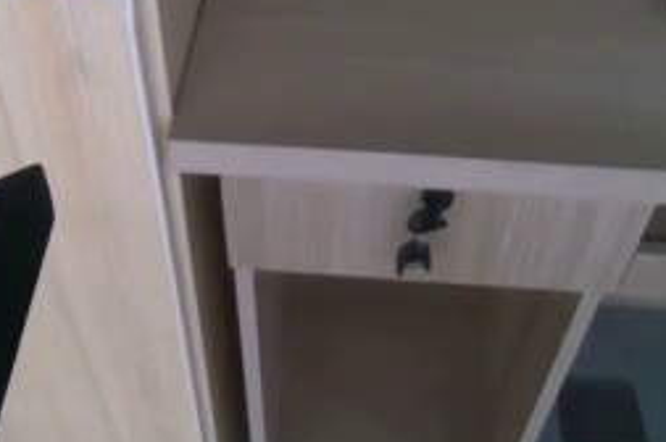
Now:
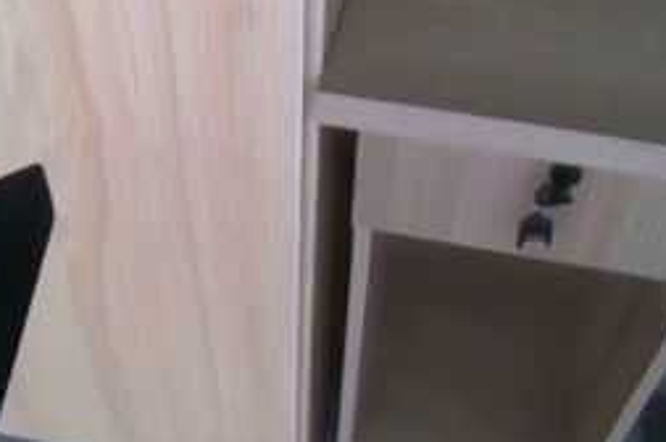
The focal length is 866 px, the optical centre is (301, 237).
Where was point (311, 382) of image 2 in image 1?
[216, 423]
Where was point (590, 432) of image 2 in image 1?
[505, 436]
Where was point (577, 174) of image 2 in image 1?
[449, 198]
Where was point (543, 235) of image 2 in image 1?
[422, 260]
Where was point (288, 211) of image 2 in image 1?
[159, 261]
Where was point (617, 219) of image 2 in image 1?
[495, 237]
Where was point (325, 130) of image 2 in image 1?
[185, 177]
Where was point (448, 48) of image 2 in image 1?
[305, 78]
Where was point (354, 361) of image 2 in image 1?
[256, 397]
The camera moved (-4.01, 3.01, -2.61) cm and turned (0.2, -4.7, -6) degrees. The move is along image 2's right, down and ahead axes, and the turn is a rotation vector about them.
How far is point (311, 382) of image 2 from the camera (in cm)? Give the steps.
In image 1: (216, 423)
Lens distortion: small
Corrected for the turn = (216, 423) rotated by (-0.2, 4.7, 6) degrees = (268, 419)
Disparity in x = 268 - 311 = -43 px
Pixels from centre = 268 - 301 = -33 px
Depth = (focal length · move right - pixels from centre · move ahead) / disparity = (866 · (-4.01) - (-33) · (-2.61)) / (-43) = (-3472.66 - 86.13) / (-43) = -3558.79 / (-43) = 82.8 cm
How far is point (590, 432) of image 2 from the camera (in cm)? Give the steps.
In image 1: (505, 436)
Lens distortion: small
Corrected for the turn = (505, 436) rotated by (-0.2, 4.7, 6) degrees = (559, 468)
Disparity in y = 468 - 432 = 36 px
Pixels from centre = 468 - 237 = 231 px
Depth = (focal length · move down - pixels from centre · move ahead) / disparity = (866 · 3.01 - 231 · (-2.61)) / 36 = (2606.66 - (-602.91)) / 36 = 3209.57 / 36 = 89.2 cm
